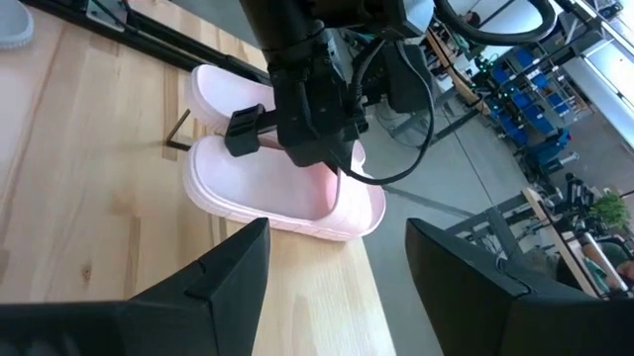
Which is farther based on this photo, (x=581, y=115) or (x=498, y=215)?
(x=581, y=115)

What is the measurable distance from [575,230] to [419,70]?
112.40 inches

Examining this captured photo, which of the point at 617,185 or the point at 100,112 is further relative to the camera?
the point at 617,185

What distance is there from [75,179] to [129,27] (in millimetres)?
281

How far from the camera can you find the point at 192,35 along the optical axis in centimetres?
63.2

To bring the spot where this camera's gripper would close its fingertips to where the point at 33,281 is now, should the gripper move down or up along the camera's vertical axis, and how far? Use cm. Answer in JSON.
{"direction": "down", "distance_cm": 7.9}

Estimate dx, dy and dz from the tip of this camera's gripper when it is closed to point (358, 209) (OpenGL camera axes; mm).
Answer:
(37, -18, -247)

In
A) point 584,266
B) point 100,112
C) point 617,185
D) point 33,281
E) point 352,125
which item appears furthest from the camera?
point 617,185

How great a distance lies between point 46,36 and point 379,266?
2001mm

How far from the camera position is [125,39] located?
0.50 m

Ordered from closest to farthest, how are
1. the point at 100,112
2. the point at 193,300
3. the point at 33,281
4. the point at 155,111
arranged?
the point at 193,300 → the point at 33,281 → the point at 100,112 → the point at 155,111

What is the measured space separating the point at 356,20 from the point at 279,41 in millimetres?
58

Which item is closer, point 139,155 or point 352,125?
point 352,125

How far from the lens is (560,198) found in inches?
103.28

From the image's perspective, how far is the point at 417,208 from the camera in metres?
2.92

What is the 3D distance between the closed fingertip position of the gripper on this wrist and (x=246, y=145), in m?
0.20

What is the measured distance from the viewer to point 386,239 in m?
2.33

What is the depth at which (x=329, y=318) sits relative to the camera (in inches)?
19.85

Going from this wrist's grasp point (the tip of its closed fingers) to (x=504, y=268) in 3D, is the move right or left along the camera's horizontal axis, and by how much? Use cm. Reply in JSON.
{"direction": "right", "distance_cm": 3.2}

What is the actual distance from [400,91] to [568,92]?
19.728 ft

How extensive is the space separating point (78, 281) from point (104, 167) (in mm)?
138

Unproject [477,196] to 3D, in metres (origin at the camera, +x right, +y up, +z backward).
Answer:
(2.120, -0.270, -4.183)

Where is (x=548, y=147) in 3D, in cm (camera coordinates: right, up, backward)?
(370.0, 44.0, -507.2)

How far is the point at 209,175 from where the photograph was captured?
0.27 meters

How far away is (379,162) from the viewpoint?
2.96 metres

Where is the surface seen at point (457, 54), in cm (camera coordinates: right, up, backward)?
(141.0, 120.0, -318.5)

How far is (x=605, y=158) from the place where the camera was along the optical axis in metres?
4.45
